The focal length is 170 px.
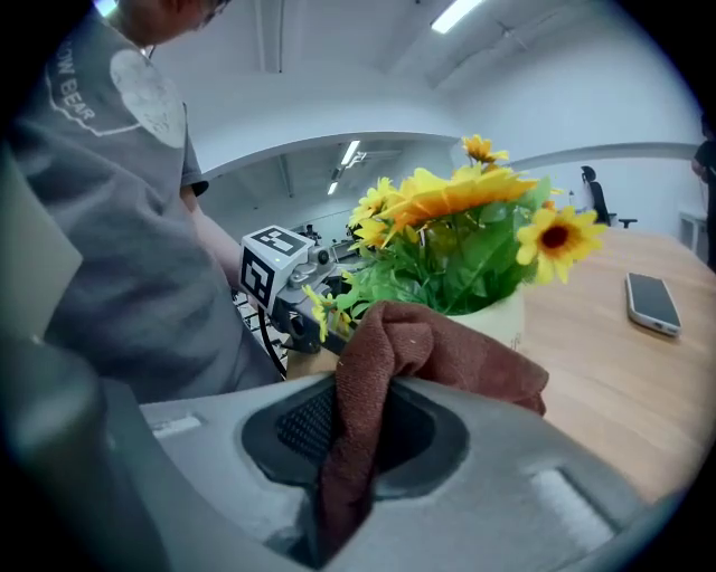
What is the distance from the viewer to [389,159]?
160.96 inches

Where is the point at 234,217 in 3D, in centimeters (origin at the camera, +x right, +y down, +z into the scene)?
(-419.5, -234.0, 460.8)

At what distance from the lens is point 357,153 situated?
11.167 feet

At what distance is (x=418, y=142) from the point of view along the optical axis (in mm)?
3085

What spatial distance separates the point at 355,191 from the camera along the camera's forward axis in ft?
19.51

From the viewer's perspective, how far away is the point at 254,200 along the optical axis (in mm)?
4817

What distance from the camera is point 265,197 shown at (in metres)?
4.94

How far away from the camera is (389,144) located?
137.49 inches

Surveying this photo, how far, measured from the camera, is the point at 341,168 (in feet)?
12.90

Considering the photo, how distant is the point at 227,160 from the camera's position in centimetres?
130.2
